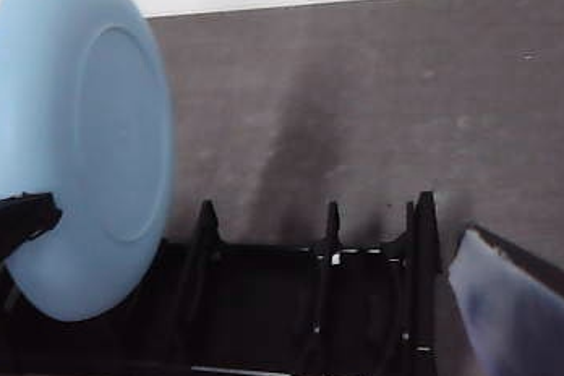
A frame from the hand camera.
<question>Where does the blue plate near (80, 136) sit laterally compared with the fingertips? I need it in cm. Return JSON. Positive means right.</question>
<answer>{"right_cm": -6.5}</answer>
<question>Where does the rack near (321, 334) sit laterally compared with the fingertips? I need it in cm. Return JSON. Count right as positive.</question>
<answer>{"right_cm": 7.6}</answer>
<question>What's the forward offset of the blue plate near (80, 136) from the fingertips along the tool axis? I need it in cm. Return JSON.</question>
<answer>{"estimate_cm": 23.9}</answer>
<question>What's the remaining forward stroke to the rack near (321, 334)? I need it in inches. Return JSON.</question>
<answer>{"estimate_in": 10.6}</answer>
